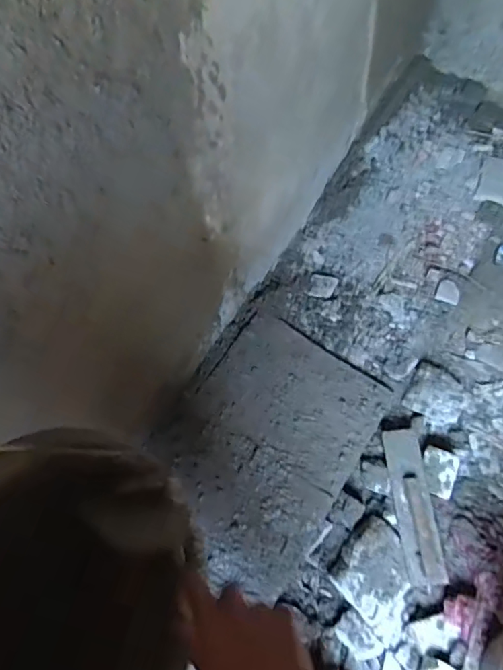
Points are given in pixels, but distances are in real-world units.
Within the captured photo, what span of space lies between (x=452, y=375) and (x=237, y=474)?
2.457 feet

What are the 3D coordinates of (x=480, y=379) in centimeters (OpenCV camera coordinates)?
(72.1, 13.9, 163.4)

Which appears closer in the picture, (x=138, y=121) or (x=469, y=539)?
(x=138, y=121)

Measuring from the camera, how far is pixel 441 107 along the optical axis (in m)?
2.21

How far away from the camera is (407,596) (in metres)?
1.37

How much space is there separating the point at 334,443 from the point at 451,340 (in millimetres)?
553

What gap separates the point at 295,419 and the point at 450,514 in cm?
50.7

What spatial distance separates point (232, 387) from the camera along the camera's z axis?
1.60 metres

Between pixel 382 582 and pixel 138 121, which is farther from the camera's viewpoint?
pixel 382 582

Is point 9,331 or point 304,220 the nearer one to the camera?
point 9,331

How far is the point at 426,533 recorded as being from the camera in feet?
4.51

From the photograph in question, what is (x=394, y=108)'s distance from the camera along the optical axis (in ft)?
7.09

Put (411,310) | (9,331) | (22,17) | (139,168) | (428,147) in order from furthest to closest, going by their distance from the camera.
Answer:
(428,147) → (411,310) → (139,168) → (9,331) → (22,17)

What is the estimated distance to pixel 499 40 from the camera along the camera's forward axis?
1974 mm

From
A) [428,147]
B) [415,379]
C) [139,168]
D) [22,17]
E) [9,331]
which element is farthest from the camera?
[428,147]

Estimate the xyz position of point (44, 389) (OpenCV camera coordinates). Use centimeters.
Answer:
(-36.4, 9.5, 91.4)

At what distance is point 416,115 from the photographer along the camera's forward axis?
2.17m

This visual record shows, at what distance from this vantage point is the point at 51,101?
69.1 centimetres

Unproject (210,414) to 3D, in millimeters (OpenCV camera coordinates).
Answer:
(-122, 236, 1552)

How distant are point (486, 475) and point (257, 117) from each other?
1167mm

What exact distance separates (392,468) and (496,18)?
1668 mm

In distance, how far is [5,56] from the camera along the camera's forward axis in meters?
0.60

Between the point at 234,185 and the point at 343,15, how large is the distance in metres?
0.56
